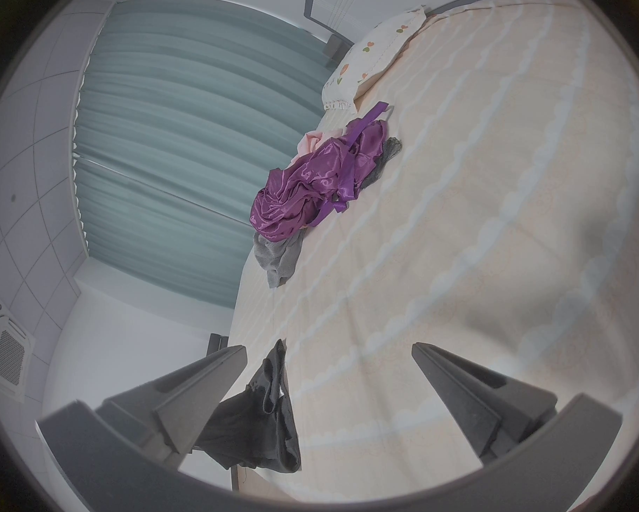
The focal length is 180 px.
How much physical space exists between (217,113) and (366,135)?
4.798 ft

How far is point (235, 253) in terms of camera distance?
6.527 feet

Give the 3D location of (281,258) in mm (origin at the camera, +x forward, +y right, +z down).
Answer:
(433, -92, 6)

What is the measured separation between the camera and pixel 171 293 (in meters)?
2.252

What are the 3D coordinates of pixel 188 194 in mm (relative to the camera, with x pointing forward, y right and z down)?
(1450, -1234, -581)

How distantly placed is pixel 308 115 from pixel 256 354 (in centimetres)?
154.3

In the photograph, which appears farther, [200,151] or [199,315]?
[199,315]

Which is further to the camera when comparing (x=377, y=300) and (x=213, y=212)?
(x=213, y=212)

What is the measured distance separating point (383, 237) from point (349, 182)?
135 mm

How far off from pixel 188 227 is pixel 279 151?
1220 millimetres

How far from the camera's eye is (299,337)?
298 millimetres

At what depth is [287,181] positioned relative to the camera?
35.4 centimetres

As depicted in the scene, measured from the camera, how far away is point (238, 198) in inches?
61.68

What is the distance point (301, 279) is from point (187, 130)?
164.3cm

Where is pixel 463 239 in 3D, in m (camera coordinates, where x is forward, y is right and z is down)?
(0.121, 0.114, -0.013)

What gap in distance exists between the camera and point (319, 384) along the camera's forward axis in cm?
20.9

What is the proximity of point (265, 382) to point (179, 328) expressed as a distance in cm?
271.2

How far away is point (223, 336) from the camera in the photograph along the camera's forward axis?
2.339 metres

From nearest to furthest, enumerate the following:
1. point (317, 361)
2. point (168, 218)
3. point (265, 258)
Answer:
point (317, 361) → point (265, 258) → point (168, 218)

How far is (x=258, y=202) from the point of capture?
402mm

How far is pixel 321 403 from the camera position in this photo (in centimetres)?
19.1

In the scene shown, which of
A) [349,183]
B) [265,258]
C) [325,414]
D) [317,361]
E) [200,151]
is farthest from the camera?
[200,151]

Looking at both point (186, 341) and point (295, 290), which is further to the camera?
point (186, 341)
